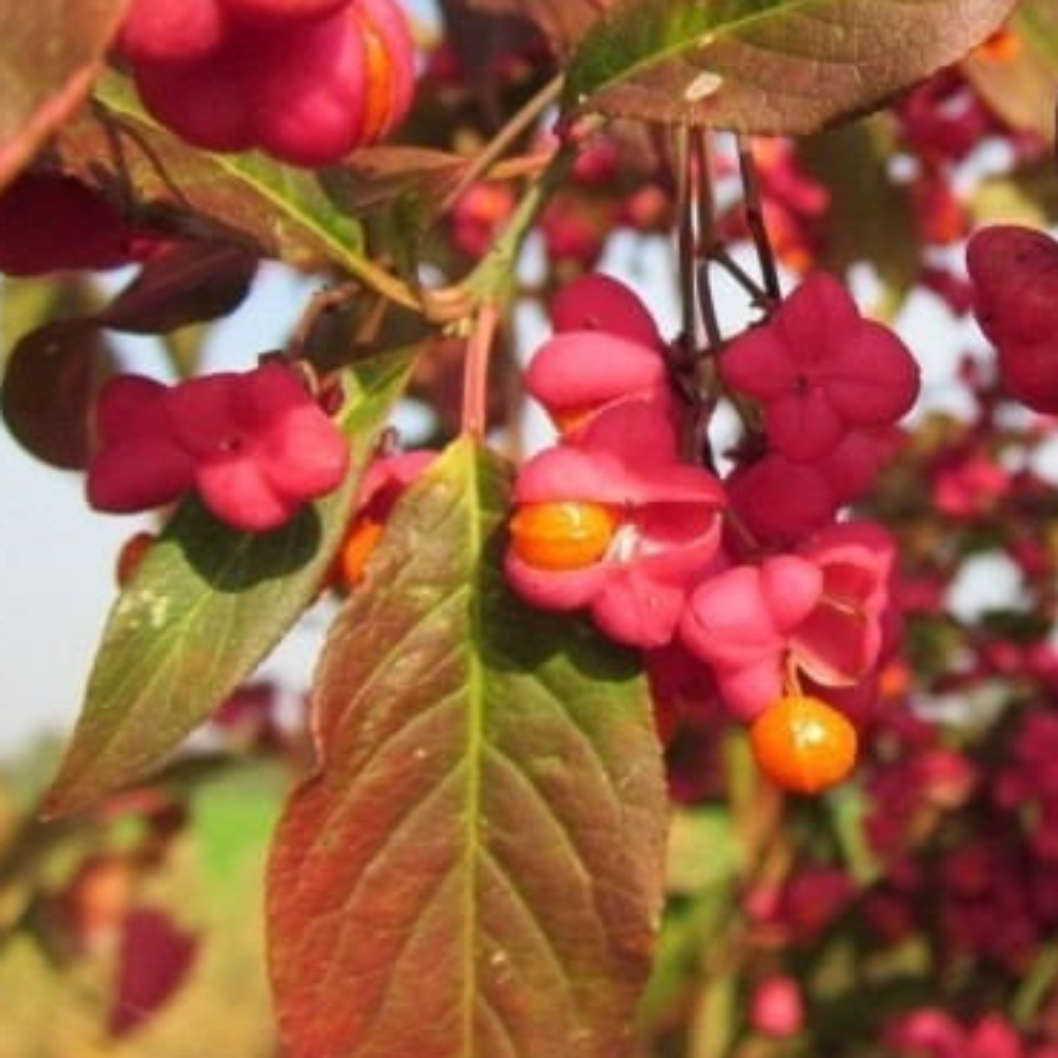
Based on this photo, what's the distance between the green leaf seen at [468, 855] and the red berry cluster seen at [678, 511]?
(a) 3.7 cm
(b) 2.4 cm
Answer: b
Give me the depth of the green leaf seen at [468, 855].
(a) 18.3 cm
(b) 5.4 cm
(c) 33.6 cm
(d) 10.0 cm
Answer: a
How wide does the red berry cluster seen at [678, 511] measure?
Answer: 2.7 cm
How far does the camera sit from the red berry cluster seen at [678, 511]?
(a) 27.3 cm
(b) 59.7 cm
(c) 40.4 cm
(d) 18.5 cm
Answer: d
